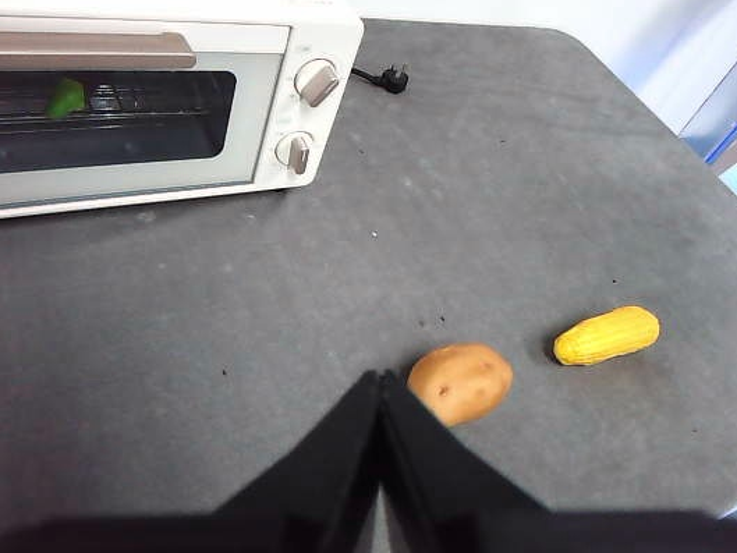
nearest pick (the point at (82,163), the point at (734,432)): The point at (82,163)
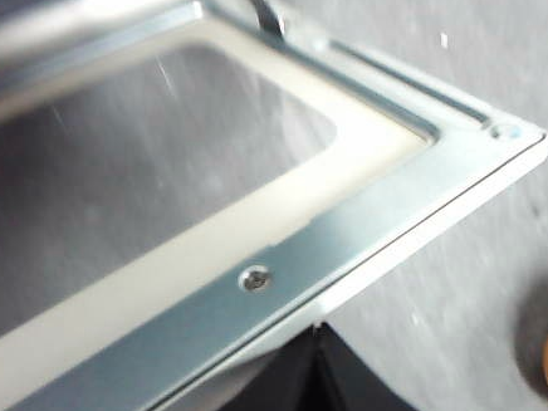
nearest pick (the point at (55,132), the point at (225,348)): The point at (225,348)
